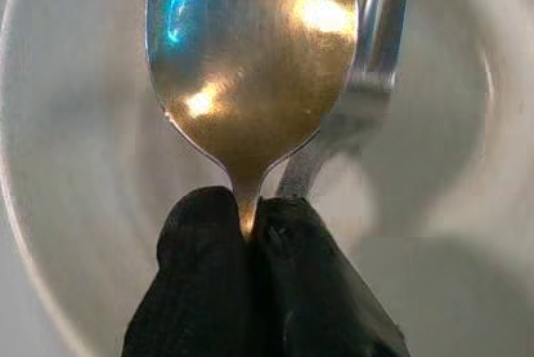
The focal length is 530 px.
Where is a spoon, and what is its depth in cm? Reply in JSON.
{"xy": [252, 10], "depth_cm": 10.1}
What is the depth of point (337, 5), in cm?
10.2
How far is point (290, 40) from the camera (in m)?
0.102
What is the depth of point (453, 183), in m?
0.130
